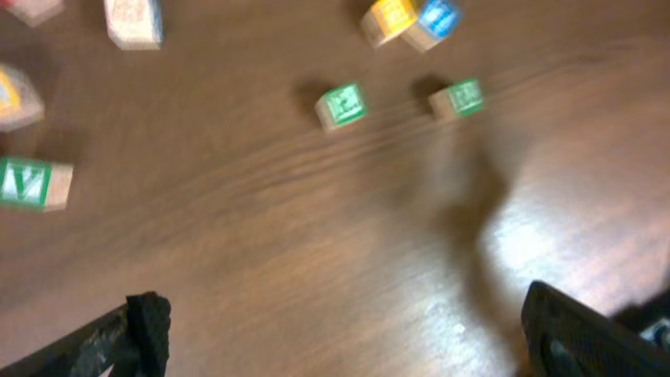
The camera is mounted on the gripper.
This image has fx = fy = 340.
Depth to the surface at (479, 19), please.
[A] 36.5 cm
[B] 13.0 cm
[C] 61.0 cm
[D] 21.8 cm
A

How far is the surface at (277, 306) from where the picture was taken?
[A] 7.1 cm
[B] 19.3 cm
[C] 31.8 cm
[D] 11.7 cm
C

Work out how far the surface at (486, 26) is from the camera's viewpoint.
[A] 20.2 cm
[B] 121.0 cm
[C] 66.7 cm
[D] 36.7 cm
D

